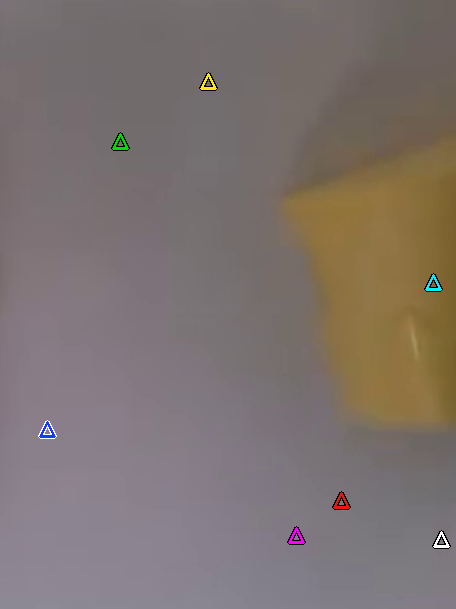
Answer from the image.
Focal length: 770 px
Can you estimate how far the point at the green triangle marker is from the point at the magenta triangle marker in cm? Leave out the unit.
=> 5.9
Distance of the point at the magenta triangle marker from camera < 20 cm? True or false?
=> True.
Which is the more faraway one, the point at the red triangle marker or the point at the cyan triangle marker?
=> point at the red triangle marker
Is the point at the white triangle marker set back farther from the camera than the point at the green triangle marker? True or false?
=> True.
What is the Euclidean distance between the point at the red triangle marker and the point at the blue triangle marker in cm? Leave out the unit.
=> 4.3
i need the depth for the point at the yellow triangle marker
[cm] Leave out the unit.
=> 9.4
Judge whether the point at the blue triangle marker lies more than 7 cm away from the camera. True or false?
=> True.
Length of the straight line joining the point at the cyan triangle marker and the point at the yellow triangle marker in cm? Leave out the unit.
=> 3.7
